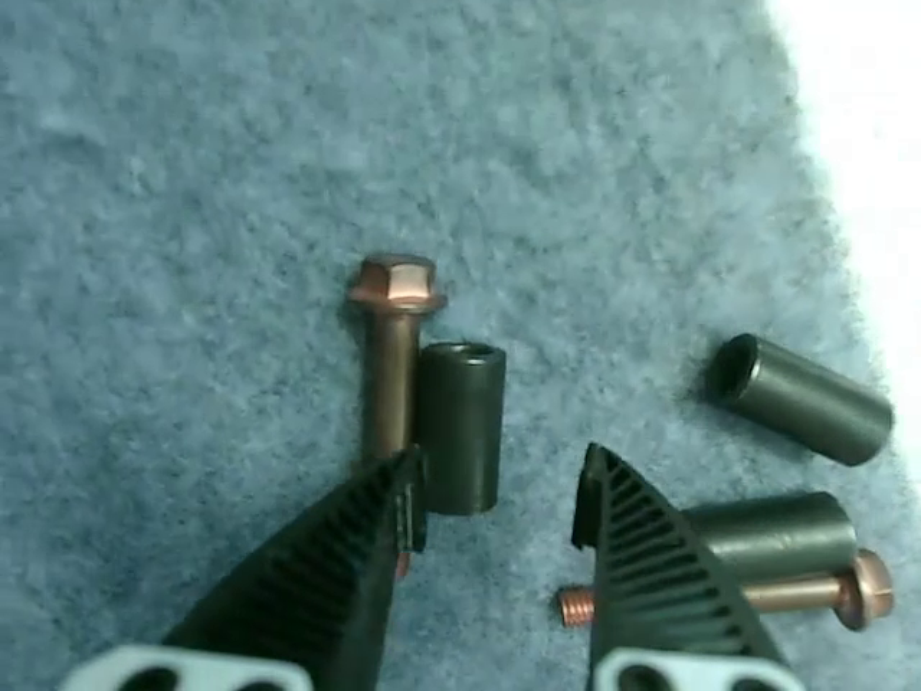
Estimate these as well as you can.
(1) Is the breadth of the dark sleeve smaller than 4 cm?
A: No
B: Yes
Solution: B
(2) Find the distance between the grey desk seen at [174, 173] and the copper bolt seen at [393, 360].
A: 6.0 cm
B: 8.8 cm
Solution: A
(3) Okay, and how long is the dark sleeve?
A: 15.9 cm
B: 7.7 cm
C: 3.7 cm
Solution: C
